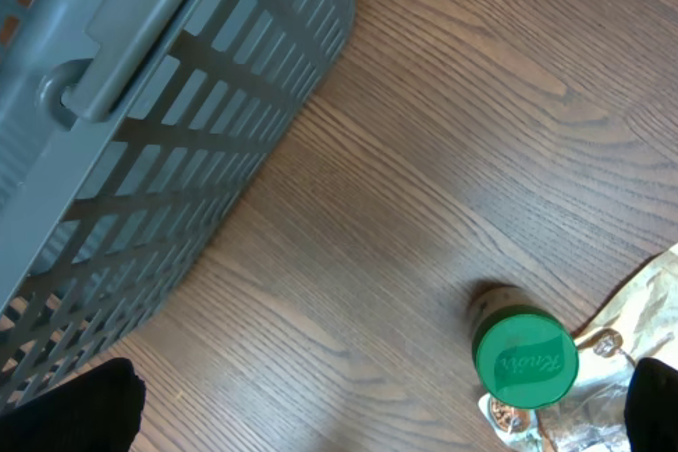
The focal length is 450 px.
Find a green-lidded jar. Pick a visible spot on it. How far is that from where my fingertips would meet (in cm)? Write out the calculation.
Where the fingertips would meet: at (357, 386), depth: about 9.5 cm
Green-lidded jar: at (522, 344), depth: about 30.0 cm
Forward = object depth - fingertip depth = 30.0 - 9.5 = 20.5 cm
Right of the fingertips: about 10.8 cm
Down from the fingertips: about 4.4 cm
Total distance = sqrt(forward^2 + right^2 + down^2) = sqrt(20.5^2 + 10.8^2 + 4.4^2) = 23.6 cm
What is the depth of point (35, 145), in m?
0.393
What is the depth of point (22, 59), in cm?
38.0
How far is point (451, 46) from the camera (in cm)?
37.0
